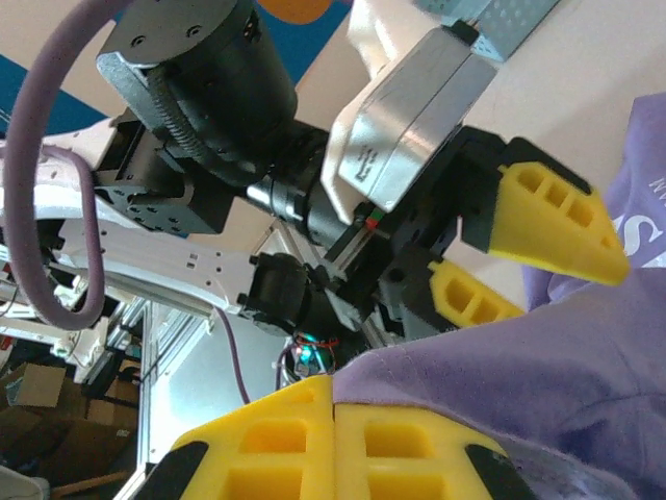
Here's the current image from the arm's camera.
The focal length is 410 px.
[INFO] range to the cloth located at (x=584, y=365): 111 mm
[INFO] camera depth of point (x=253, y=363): 662 mm
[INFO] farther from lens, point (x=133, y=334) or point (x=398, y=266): point (x=133, y=334)
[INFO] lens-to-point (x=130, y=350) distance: 1259 mm
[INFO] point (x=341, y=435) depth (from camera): 65 mm
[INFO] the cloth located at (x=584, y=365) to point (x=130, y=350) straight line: 1369 mm
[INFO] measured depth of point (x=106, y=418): 2794 mm
